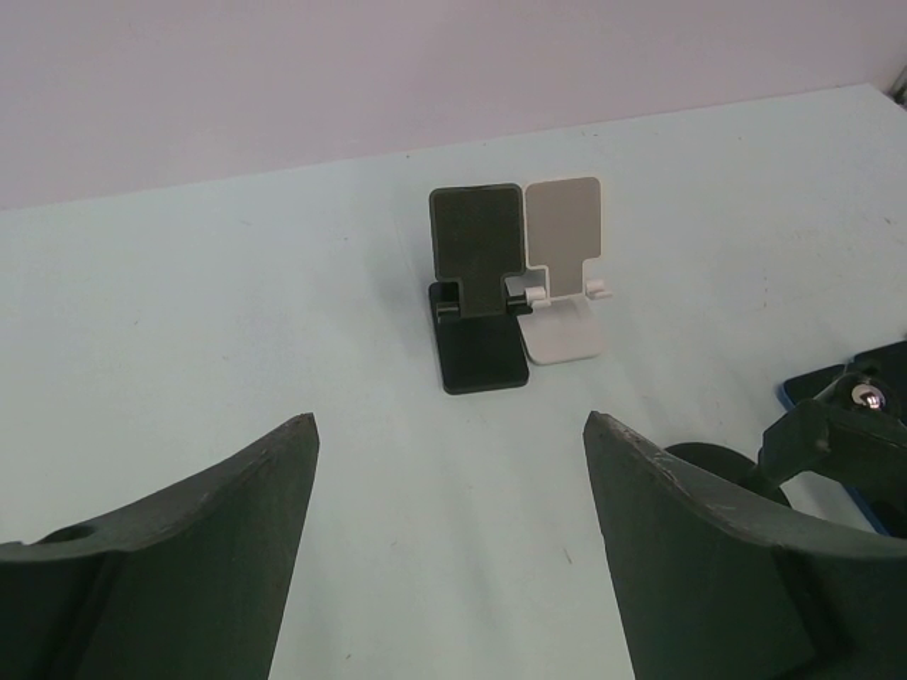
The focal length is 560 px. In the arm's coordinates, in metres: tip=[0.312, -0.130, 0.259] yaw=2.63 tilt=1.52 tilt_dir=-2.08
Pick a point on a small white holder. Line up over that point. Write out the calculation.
Small white holder: pixel (561, 332)
Spot straight below the gripper: (450, 605)
Gap right in the picture ≈ 0.093 m
Gap up in the picture ≈ 0.214 m
Picture right, in the arm's axes = (cos(yaw), sin(yaw)) = (cos(2.63), sin(2.63)) = (-0.872, 0.490)
Picture up, in the arm's axes = (-sin(yaw), cos(yaw)) = (-0.490, -0.872)
Move = gap right × picture right + gap up × picture up = 0.093 × (-0.872, 0.490) + 0.214 × (-0.490, -0.872) = (-0.186, -0.141) m
Goal = tip + move = (0.312, -0.130) + (-0.186, -0.141) = (0.126, -0.271) m
Length of the move = √((-0.186)² + (-0.141)²) = 0.233 m
Lined up already (within 0.02 m)? 0.233 ≥ 0.02, so no
